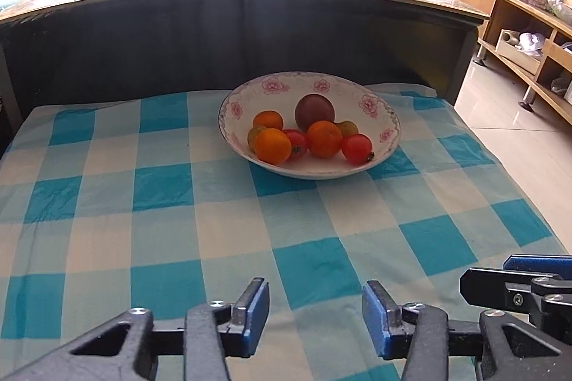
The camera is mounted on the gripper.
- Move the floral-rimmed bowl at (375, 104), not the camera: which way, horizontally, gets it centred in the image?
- Left
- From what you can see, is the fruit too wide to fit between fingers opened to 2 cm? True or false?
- True
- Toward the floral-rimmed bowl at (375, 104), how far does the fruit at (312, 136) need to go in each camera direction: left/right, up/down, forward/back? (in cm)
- Right by 6.8 cm, up by 4.6 cm, forward by 5.7 cm
